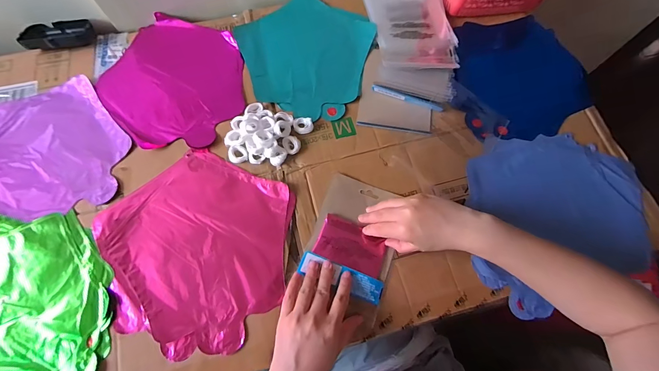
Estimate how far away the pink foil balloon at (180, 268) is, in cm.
41.7
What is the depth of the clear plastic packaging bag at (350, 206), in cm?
43.3
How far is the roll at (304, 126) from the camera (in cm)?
47.5
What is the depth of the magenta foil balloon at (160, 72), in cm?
50.9
